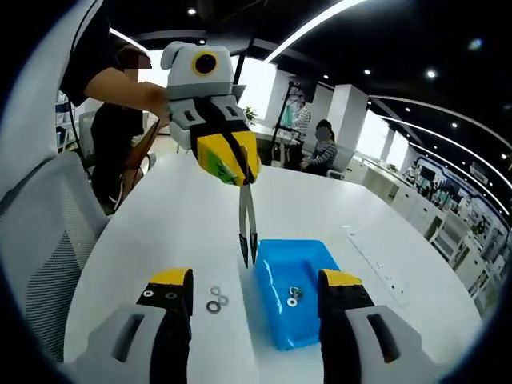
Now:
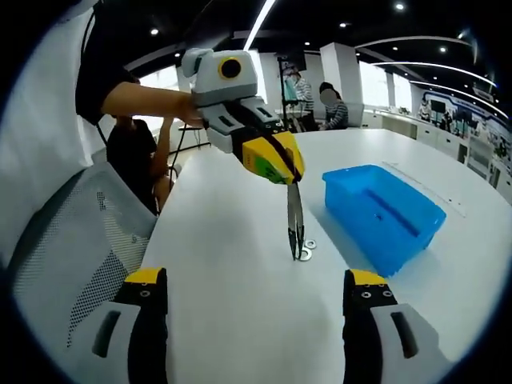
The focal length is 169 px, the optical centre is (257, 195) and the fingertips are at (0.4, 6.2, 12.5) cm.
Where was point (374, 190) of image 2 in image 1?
[311, 263]
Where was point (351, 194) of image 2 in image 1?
[280, 265]
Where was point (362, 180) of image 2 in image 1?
[300, 253]
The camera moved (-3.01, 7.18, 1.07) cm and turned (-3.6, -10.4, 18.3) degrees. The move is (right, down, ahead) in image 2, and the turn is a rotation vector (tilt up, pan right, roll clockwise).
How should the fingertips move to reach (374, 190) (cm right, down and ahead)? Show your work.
Match in image 1: (311, 263)
Lens distortion: too large to triangulate
Depth by eye ≈ 25.3 cm
Right of the camera ≈ 21.3 cm
Down from the camera ≈ -0.8 cm
From the fingertips = (right, down, depth) − fingertips = (21.3, -0.8, 25.3) − (0.4, 6.2, 12.5) = (20.9, -7.0, 12.8) cm
Would closing now pinch that exact spot? no
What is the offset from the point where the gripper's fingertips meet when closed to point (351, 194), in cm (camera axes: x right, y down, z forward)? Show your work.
Match in image 1: (280, 265)
Lens distortion: too large to triangulate
Depth by eye ≈ 17.9 cm
Right of the camera ≈ 11.2 cm
Down from the camera ≈ 0.0 cm
From the fingertips = (right, down, depth) − fingertips = (11.2, 0.0, 17.9) − (0.4, 6.2, 12.5) = (10.8, -6.2, 5.4) cm
Would closing now pinch that exact spot? no
